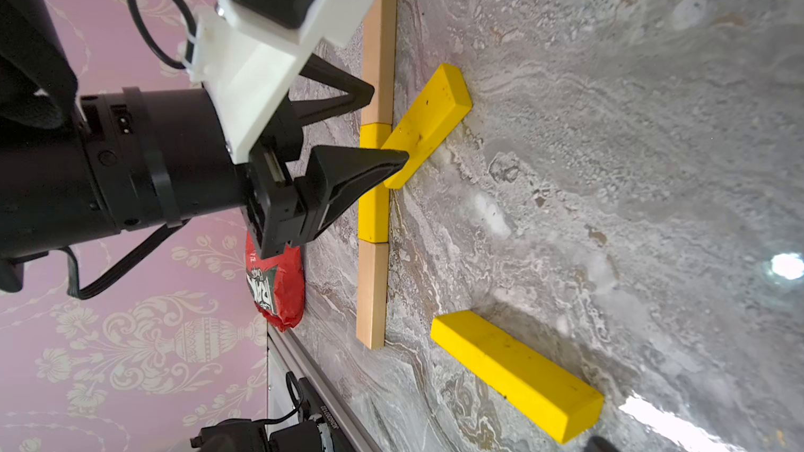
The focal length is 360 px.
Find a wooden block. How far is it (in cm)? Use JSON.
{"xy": [539, 388], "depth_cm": 16.1}
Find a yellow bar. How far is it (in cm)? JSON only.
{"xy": [443, 105], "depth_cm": 21.7}
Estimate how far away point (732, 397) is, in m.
0.126
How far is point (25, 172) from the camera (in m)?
0.133
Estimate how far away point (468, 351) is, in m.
0.191
